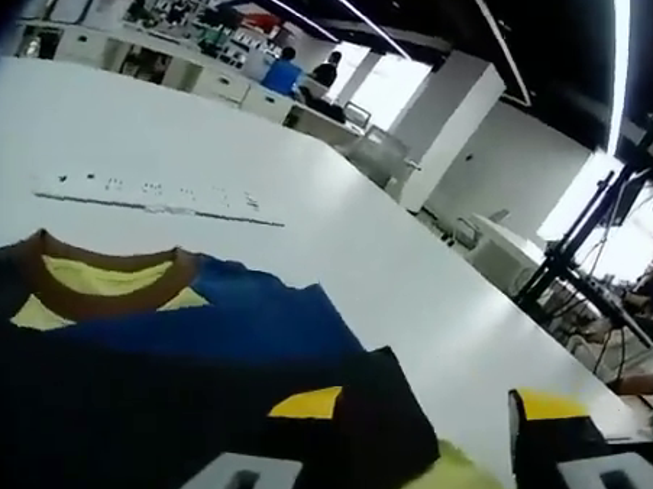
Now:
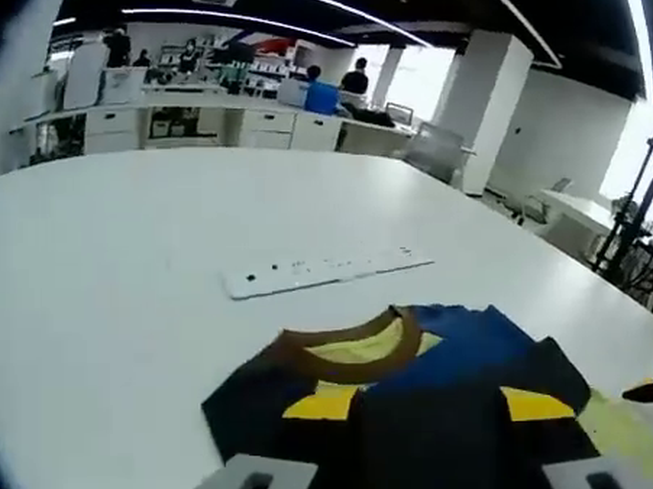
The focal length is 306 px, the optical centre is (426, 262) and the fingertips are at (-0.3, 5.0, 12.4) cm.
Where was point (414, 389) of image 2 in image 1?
[119, 353]
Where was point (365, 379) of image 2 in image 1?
[74, 315]
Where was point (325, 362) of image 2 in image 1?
[49, 277]
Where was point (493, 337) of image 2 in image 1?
[296, 325]
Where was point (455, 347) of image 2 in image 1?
[216, 317]
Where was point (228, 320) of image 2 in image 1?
[13, 209]
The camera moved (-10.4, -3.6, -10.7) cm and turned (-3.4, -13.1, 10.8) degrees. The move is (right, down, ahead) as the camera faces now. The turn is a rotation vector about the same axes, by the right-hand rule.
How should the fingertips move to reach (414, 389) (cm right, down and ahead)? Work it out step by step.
In image 1: (119, 353)
Lens distortion: too large to triangulate
Estimated depth ≈ 22.2 cm
Right of the camera ≈ -0.9 cm
Down from the camera ≈ 9.9 cm
From the fingertips = (right, down, depth) - fingertips = (-0.9, 9.9, 22.2) - (-0.3, 5.0, 12.4) = (-0.6, 4.9, 9.8) cm
Would closing now pinch that exact spot? no
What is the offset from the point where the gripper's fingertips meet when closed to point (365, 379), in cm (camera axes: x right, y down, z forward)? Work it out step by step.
In image 1: (74, 315)
Lens distortion: too large to triangulate
Estimated depth ≈ 21.6 cm
Right of the camera ≈ -4.6 cm
Down from the camera ≈ 8.9 cm
From the fingertips = (right, down, depth) - fingertips = (-4.6, 8.9, 21.6) - (-0.3, 5.0, 12.4) = (-4.3, 3.9, 9.2) cm
Would closing now pinch that exact spot? no
